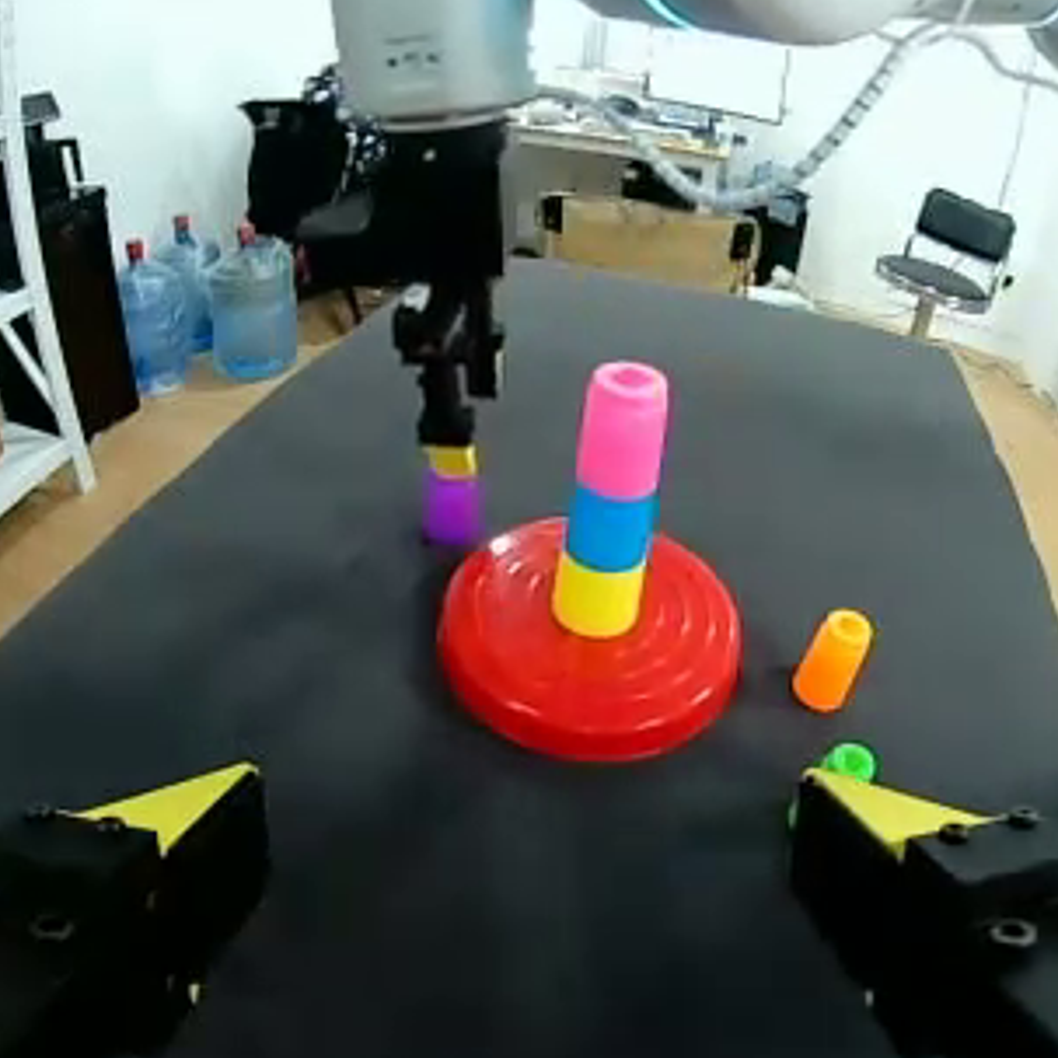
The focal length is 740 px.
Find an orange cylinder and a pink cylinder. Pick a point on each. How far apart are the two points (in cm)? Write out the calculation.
Orange cylinder: at (829, 668), depth ≈ 37.0 cm
Pink cylinder: at (626, 399), depth ≈ 32.0 cm
Gap in the image plane ≈ 18.0 cm
Depth gap = 37.0 - 32.0 = 5.0 cm
Straight-line distance = sqrt(gap in the image plane^2 + depth gap^2) = sqrt(18.0^2 + 5.0^2) = 18.7 cm
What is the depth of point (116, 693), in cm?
35.6
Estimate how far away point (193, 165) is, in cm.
213.6
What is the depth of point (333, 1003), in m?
0.24
